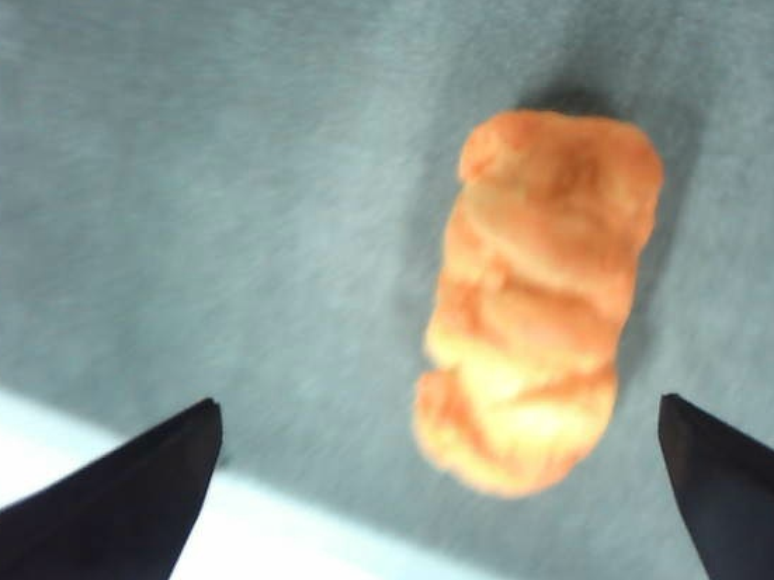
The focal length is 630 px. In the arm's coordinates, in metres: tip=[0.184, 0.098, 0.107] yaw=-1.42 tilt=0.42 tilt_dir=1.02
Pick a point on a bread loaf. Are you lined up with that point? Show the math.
Bread loaf: at (540, 298)
Spot straight below the gripper: (499, 358)
Gap right in the picture ≈ 0.010 m
Gap up in the picture ≈ 0.017 m
Picture right, in the arm's axes = (cos(yaw), sin(yaw)) = (cos(-1.42), sin(-1.42)) = (0.150, -0.989)
Picture up, in the arm's axes = (-sin(yaw), cos(yaw)) = (0.989, 0.150)
Move = gap right × picture right + gap up × picture up = 0.010 × (0.150, -0.989) + 0.017 × (0.989, 0.150) = (0.018, -0.007) m
Goal = tip + move = (0.184, 0.098) + (0.018, -0.007) = (0.202, 0.091) m
Length of the move = √(0.018² + (-0.007)²) = 0.019 m
Lined up (within 0.02 m)? 0.019 < 0.02, so yes
